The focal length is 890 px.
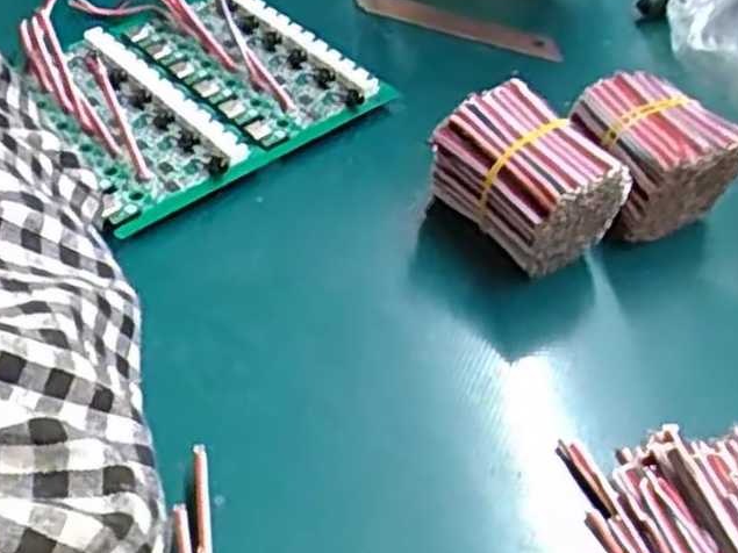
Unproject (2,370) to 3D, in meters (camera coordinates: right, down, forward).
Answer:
(-0.071, 0.018, 0.171)

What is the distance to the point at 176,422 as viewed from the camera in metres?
0.251

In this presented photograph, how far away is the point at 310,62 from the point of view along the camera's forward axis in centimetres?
34.5

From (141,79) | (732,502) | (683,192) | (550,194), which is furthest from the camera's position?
(141,79)

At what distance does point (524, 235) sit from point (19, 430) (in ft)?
0.528

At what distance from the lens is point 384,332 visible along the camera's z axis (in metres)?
0.276

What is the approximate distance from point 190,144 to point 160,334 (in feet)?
0.247

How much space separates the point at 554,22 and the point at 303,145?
15.5 cm

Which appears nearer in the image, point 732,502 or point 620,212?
point 732,502

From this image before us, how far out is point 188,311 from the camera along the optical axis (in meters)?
0.278

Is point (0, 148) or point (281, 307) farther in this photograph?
point (281, 307)

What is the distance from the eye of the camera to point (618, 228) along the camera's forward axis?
11.60 inches

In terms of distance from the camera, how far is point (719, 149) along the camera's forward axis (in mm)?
278

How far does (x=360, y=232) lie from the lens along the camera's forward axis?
0.306 m

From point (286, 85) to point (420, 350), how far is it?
0.412ft

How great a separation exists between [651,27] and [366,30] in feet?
0.408

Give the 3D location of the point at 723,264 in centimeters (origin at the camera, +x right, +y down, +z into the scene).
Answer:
(13.6, -0.5, 34.4)

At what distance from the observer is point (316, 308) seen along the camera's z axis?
28.3 centimetres

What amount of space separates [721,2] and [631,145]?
90mm

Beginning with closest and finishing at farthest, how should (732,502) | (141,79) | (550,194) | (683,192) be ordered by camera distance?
1. (732,502)
2. (550,194)
3. (683,192)
4. (141,79)

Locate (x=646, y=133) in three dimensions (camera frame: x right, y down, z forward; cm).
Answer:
(8.9, -4.6, 28.8)

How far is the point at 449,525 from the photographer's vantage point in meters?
0.232
